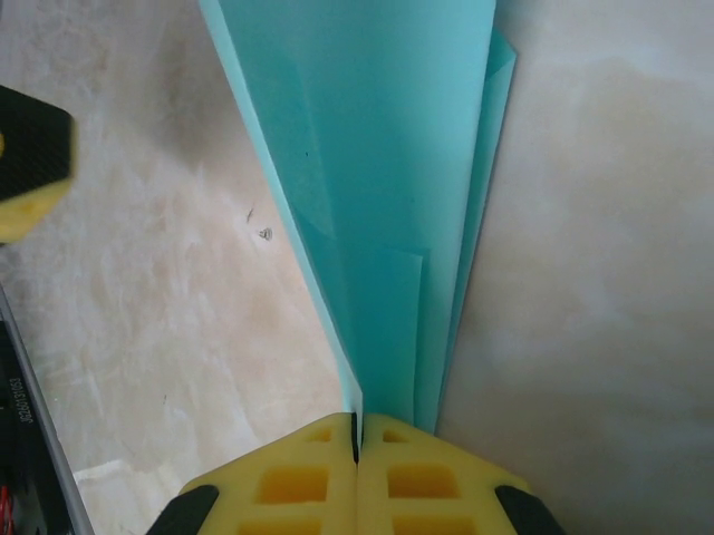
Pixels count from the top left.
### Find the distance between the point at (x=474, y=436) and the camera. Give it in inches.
The depth is 3 inches.

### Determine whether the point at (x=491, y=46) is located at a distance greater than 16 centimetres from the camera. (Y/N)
N

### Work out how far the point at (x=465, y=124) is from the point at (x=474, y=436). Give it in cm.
Close to 6 centimetres.

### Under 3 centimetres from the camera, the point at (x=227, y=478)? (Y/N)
N

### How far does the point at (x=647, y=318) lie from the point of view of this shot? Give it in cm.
Approximately 6 centimetres.

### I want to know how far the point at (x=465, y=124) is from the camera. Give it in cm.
The point at (x=465, y=124) sits about 8 centimetres away.

